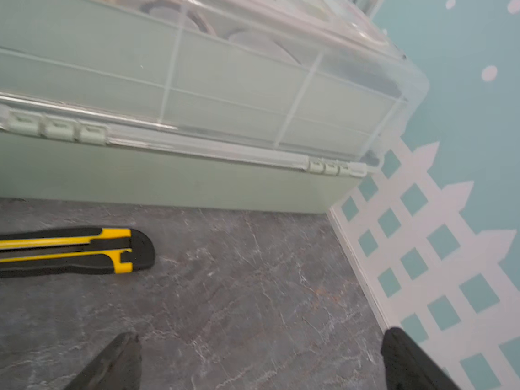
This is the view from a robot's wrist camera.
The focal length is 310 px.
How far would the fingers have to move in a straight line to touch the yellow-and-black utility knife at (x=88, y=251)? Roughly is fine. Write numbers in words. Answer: twenty-two centimetres
